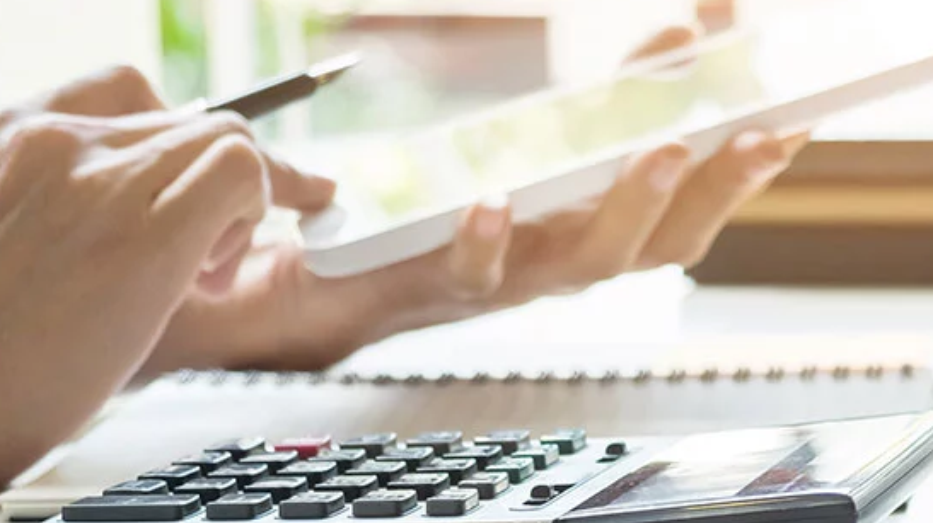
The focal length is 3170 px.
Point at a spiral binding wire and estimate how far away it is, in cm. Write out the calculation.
Pixel: (556, 379)
Opposite edges: (171, 379), (915, 372)
Apparent size = √((915 - 171)² + (379 - 372)²) = 744 px
Actual size ≈ 18.8 cm
Depth = focal length × actual size / apparent size = 3170 × 18.8 / 744 = 80.1 cm
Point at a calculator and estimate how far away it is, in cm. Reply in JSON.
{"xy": [498, 510], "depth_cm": 59.6}
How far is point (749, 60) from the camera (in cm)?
92.0
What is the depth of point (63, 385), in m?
0.732
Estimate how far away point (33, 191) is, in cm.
75.5
